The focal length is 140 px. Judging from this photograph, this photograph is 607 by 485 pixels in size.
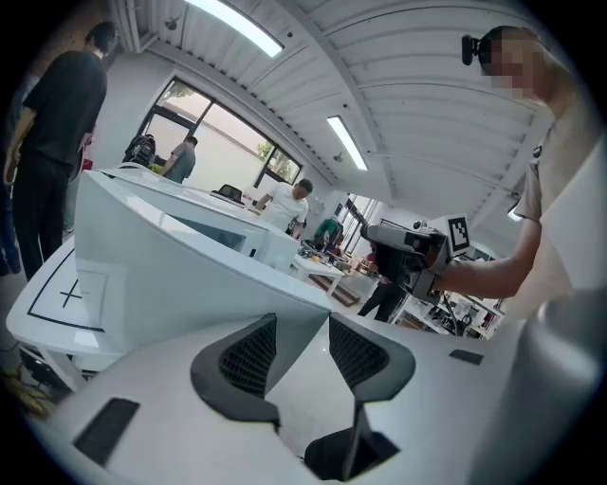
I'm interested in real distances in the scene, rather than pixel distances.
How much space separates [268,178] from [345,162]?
1.907 metres

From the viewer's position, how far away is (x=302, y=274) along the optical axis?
1.427 m

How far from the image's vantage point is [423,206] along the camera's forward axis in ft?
8.845

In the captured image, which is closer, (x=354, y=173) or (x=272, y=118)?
(x=272, y=118)

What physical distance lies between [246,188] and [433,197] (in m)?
4.150

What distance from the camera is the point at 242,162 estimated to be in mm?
2766

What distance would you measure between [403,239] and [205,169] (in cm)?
336.9

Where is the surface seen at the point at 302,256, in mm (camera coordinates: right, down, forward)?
(-15, 149, 1719)

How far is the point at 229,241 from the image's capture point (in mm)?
376

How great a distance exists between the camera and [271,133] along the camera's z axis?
262.1cm

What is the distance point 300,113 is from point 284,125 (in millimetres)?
640

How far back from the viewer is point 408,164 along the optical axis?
1984 millimetres

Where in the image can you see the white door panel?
[191,276]

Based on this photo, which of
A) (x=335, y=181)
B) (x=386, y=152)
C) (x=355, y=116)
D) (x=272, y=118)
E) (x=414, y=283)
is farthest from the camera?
(x=335, y=181)

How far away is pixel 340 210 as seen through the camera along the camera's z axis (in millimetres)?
4750

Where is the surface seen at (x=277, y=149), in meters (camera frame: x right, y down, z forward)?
(-0.629, -2.310, 3.084)

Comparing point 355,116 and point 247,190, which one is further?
point 247,190

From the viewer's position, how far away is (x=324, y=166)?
3.795 metres
